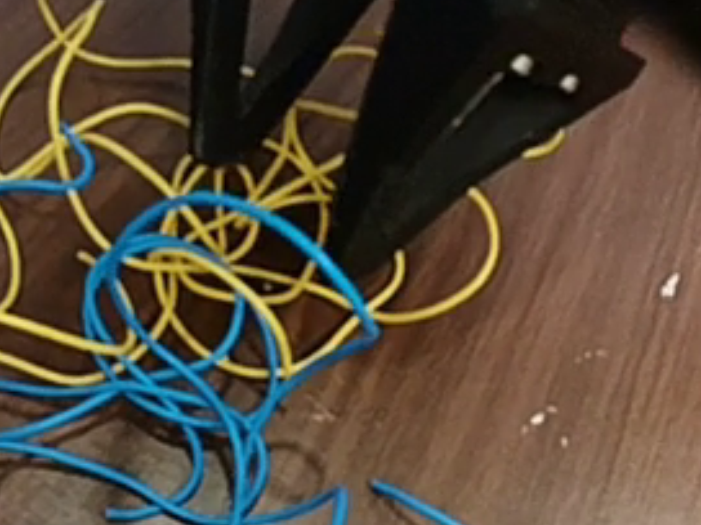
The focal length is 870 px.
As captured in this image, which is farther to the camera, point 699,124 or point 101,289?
point 699,124

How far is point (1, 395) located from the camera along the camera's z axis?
0.597 ft

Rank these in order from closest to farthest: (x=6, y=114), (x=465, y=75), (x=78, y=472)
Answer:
1. (x=465, y=75)
2. (x=78, y=472)
3. (x=6, y=114)

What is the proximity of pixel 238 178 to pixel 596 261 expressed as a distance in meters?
0.10

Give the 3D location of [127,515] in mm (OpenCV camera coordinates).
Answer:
(-46, 54, 173)

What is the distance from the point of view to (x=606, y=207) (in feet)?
0.80

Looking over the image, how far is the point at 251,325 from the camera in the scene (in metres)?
0.20

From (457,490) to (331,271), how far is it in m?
0.06

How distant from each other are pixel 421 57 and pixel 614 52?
4.6 cm

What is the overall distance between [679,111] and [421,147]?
0.505 feet

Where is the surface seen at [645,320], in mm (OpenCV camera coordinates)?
(80, 17, 226)

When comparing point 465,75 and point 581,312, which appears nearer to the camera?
point 465,75

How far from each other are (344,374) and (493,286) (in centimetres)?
4.8

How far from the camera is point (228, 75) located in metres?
0.19

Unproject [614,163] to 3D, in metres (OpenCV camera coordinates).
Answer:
(0.080, -0.029, 0.253)

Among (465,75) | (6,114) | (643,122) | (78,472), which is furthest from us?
(643,122)

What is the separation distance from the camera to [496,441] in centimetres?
20.0

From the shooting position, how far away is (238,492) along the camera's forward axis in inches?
6.65

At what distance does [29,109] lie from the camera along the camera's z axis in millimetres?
222

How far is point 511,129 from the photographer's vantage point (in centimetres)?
17.5

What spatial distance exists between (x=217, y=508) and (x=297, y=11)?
0.12 metres

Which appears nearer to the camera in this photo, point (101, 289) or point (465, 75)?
point (465, 75)

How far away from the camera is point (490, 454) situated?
0.649ft
